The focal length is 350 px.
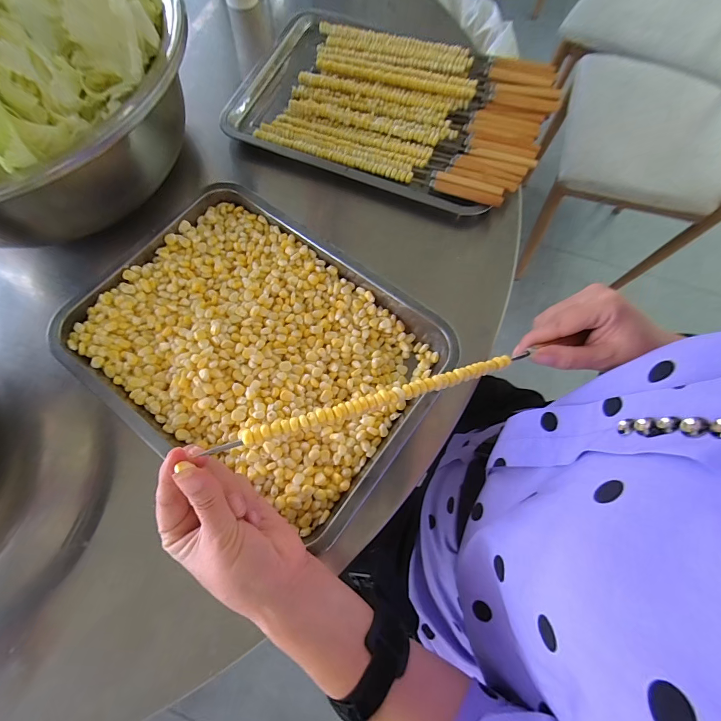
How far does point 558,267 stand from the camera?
46.70 inches

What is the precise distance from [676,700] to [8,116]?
21.79 inches

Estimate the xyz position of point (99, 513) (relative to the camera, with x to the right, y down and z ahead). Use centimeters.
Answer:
(-25.3, 14.8, 33.9)

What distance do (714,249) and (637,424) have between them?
135.5 centimetres

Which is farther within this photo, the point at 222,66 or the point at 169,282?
the point at 222,66

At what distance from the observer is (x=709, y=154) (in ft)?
2.605

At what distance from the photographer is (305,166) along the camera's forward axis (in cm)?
45.5

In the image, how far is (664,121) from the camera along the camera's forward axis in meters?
0.824

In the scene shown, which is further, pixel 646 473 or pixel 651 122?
pixel 651 122

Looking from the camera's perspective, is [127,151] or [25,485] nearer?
[25,485]

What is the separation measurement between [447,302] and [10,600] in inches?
20.32

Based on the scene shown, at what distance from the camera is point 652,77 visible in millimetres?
892

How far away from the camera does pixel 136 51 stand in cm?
32.1

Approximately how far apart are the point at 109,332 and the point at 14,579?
9.43 inches

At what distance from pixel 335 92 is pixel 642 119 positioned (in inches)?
31.18

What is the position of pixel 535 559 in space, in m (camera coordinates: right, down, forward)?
(0.107, 0.122, 0.214)

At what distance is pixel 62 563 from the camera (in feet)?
1.056

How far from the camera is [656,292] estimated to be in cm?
118.9

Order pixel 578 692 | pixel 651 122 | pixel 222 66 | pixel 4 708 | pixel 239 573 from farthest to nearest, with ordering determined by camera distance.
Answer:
pixel 651 122, pixel 222 66, pixel 4 708, pixel 239 573, pixel 578 692

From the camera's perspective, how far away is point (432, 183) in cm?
43.4

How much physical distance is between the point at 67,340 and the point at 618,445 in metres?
0.479

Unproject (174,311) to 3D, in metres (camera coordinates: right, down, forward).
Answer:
(-0.192, -0.050, 0.361)

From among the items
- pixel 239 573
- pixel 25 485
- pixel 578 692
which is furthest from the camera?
pixel 25 485
